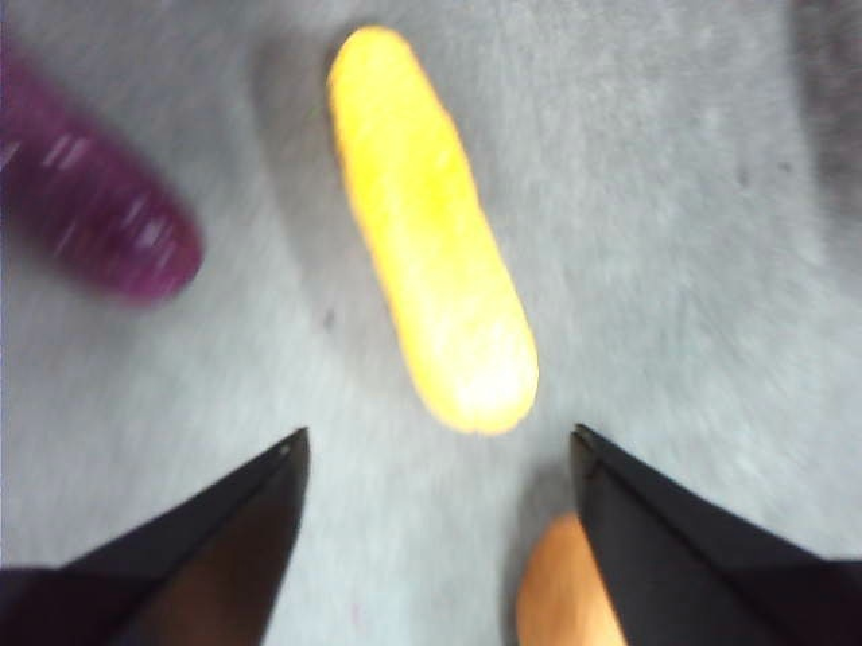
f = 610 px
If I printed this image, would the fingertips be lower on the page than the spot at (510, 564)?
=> no
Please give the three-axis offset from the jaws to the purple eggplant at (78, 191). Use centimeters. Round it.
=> 10 cm to the left / 5 cm up / 5 cm forward
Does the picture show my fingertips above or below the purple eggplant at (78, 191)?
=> below
